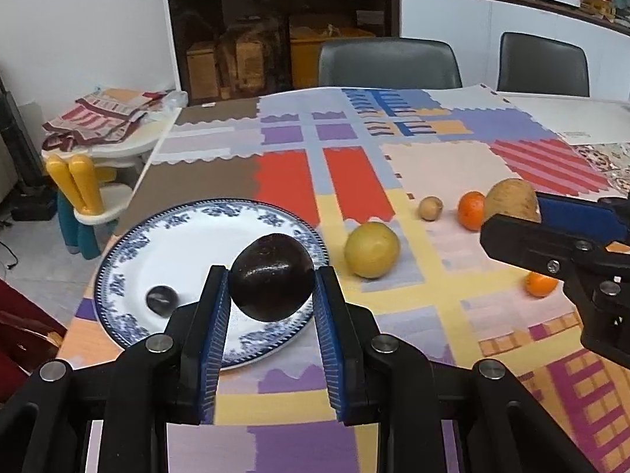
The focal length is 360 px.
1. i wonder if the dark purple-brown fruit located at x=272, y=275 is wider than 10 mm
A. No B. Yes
B.
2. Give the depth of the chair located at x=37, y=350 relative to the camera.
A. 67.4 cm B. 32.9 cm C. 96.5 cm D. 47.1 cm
B.
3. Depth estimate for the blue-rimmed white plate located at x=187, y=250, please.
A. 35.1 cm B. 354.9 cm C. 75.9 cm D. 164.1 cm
A.
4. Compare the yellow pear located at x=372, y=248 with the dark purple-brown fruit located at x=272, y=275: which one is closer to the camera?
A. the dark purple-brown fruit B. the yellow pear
A.
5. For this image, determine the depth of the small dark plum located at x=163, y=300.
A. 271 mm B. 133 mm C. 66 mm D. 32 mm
A.
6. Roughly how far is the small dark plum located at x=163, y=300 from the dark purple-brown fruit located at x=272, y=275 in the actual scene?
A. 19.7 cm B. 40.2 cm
A.
